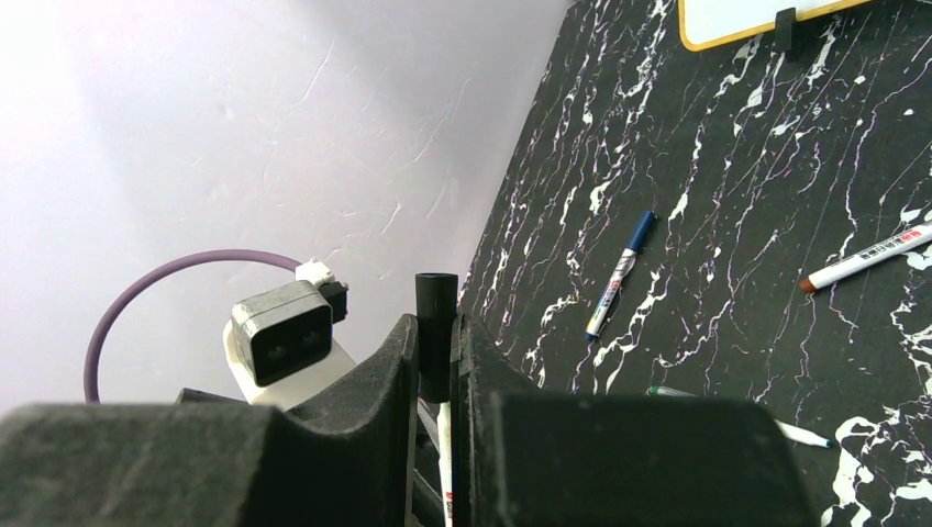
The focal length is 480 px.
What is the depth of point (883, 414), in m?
0.265
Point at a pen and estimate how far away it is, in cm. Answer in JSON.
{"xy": [645, 219], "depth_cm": 46.5}
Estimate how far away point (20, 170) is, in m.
0.572
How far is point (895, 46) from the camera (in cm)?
32.6
